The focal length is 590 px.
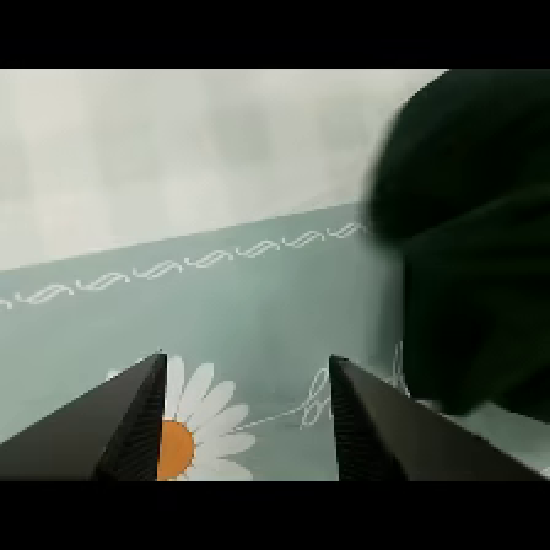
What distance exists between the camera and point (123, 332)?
0.364 meters

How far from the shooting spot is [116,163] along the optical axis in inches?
14.40

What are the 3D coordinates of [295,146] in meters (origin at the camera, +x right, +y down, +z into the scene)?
(0.027, -0.096, 0.408)

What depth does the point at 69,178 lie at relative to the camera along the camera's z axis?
356 millimetres

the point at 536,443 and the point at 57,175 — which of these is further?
the point at 536,443

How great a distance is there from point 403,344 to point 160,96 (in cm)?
24.0

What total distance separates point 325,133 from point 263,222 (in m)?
0.080

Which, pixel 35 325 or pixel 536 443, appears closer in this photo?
pixel 35 325

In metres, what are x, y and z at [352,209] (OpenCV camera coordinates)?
(0.069, -0.054, 0.423)

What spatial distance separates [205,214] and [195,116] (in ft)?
0.211

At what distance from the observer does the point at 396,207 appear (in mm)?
420

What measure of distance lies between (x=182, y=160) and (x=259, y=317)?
0.114 meters

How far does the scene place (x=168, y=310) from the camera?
1.227 ft

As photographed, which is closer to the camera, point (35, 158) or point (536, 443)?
point (35, 158)

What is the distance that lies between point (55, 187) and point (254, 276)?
137 millimetres

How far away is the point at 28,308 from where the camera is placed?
0.345 m

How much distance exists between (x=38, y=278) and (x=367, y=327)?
0.735 feet

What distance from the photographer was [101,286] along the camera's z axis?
0.361 m

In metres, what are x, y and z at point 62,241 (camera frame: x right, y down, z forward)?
(-0.116, -0.026, 0.353)

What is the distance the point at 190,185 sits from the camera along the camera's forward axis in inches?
15.02

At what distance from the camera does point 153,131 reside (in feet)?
1.227
